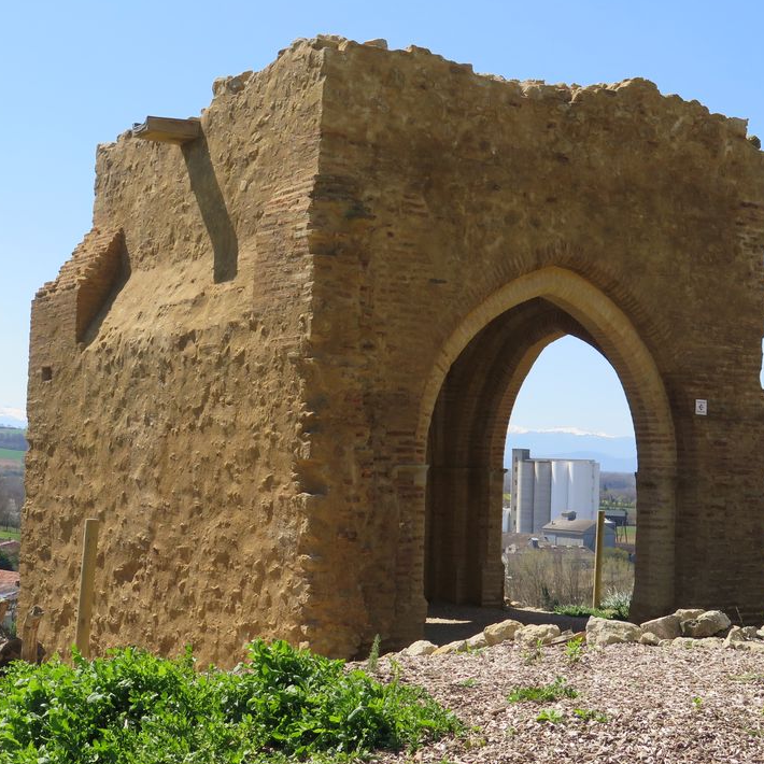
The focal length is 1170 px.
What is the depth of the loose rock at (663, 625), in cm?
924.2
